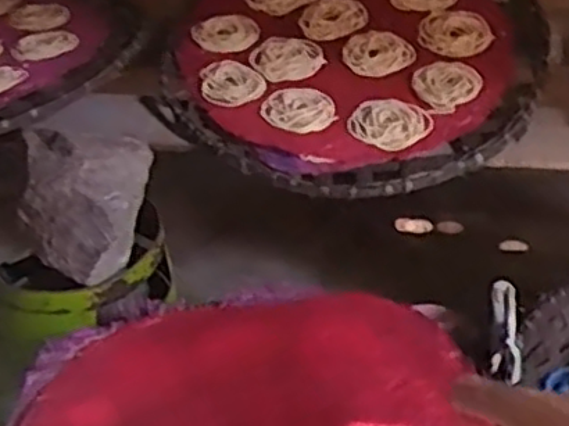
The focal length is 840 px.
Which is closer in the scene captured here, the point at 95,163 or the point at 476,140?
the point at 95,163

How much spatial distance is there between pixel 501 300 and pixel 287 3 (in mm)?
402

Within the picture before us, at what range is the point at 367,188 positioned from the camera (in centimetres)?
77.4

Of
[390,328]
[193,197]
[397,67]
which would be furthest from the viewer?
[193,197]

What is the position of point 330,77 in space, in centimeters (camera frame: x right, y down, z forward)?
(4.9, -14.3, 88.5)

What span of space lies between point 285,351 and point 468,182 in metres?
0.637

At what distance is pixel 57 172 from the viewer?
72.4cm

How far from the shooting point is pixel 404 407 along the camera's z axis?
0.647 metres

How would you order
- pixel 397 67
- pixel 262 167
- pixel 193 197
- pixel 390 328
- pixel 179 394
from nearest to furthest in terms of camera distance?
1. pixel 179 394
2. pixel 390 328
3. pixel 262 167
4. pixel 397 67
5. pixel 193 197

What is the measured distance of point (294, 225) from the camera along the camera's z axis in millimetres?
1265

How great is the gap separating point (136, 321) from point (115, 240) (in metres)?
0.073

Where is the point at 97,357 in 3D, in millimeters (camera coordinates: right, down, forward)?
(-155, 120, 699)

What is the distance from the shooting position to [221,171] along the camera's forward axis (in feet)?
3.973

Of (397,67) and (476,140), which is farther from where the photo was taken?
(397,67)

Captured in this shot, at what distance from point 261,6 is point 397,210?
1.403ft

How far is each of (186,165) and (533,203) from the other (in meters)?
0.515

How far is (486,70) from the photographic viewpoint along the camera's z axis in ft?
2.852

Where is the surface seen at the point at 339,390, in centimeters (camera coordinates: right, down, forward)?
(4.2, 13.7, 66.0)

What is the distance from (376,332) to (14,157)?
879 mm

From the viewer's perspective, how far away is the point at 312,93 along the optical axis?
0.856 meters

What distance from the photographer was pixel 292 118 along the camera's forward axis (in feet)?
2.736

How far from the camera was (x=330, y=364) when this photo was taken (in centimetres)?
68.6

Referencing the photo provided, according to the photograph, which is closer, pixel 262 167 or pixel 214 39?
pixel 262 167
